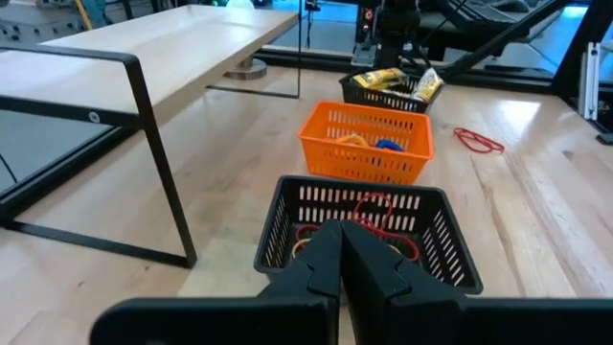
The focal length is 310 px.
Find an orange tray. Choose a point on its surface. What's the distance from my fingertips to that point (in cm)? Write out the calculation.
Where the fingertips would meet: pixel (337, 229), depth ~ 11.0 cm
Orange tray: pixel (337, 159), depth ~ 37.4 cm
Forward = object depth - fingertip depth = 37.4 - 11.0 = 26.4 cm
Right of the fingertips ~ 2.4 cm
Down from the fingertips ~ -3.8 cm
Straight-line distance = sqrt(forward**2 + right**2 + down**2) = sqrt(26.4**2 + 2.4**2 + (-3.8)**2) = 26.8 cm
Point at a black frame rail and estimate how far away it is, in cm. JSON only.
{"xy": [139, 121], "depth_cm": 19.8}
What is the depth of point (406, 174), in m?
0.362
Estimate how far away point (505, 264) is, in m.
0.297
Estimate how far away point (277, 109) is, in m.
0.570
